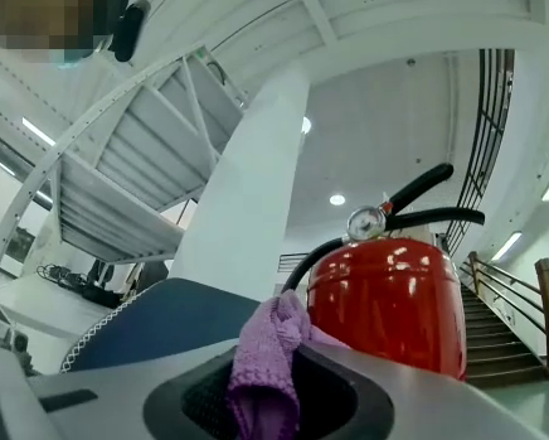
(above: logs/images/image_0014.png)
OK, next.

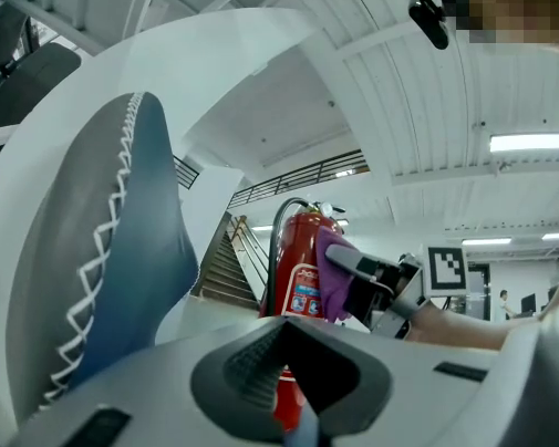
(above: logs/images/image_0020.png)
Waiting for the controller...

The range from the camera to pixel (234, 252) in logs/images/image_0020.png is three hundred ninety-nine centimetres.
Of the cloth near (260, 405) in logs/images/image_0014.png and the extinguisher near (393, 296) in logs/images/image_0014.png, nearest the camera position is the cloth.
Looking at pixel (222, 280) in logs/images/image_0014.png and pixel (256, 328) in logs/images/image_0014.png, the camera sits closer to pixel (256, 328) in logs/images/image_0014.png.
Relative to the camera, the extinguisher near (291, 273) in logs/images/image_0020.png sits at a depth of twenty-six centimetres.
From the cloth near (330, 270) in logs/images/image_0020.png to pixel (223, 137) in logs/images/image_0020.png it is six hundred sixty-seven centimetres.
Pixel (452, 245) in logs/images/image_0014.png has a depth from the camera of three hundred sixty-six centimetres.
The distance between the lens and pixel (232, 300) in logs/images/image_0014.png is thirty-seven centimetres.
